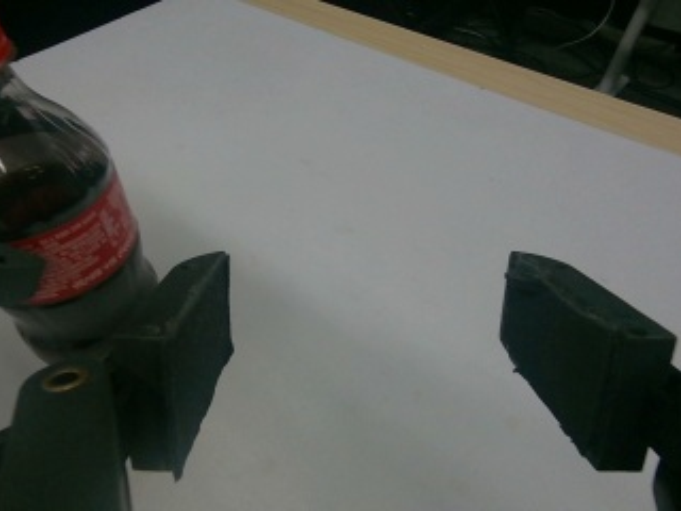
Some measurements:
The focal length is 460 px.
Input: How far does the camera sit from the spot at pixel (x=582, y=373) in cm?
Output: ~7.5 cm
Input: How far is the spot at pixel (x=94, y=311) from where the picture was taken in cm?
Output: ~16.9 cm
Input: The spot at pixel (x=635, y=226) vs the spot at pixel (x=260, y=490): is the first one farther from the camera? Return a boolean.
Output: true
Input: Say the depth of the spot at pixel (x=350, y=30). Use cm.
Output: ~53.6 cm
Input: Which is closer to the camera if you compare the spot at pixel (x=516, y=433) and the spot at pixel (x=430, y=303)?
Output: the spot at pixel (x=516, y=433)
